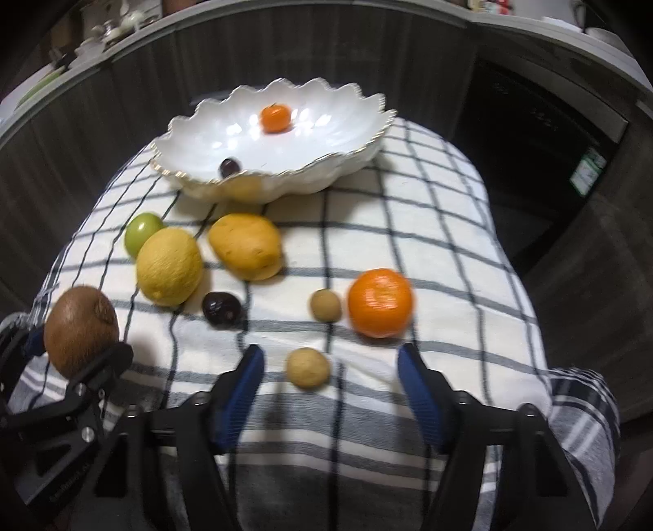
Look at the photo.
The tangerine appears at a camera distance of 15 centimetres.
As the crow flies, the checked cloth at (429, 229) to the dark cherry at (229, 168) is 22 centimetres.
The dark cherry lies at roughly 24 centimetres from the camera.
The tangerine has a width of 4 centimetres.
